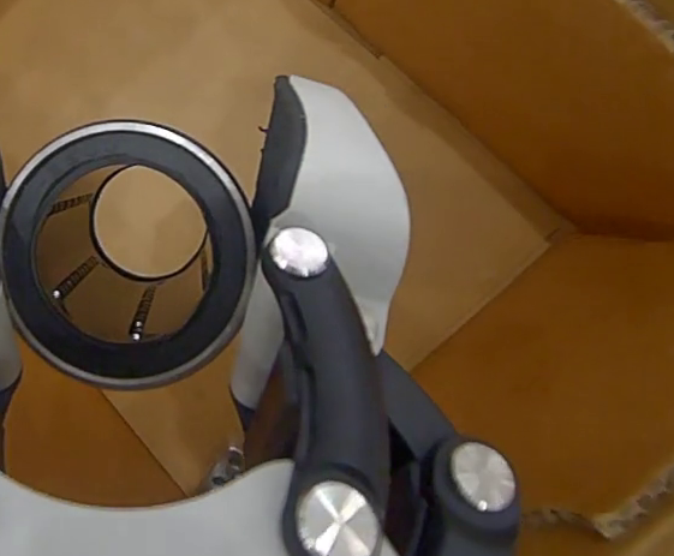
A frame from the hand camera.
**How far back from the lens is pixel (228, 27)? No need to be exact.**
From the viewpoint of this photo, pixel (228, 27) is 27 centimeters away.

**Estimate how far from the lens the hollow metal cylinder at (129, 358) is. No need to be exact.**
The camera sees the hollow metal cylinder at (129, 358) at a depth of 10 centimeters.

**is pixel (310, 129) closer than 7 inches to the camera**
Yes

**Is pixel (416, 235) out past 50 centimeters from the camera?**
No

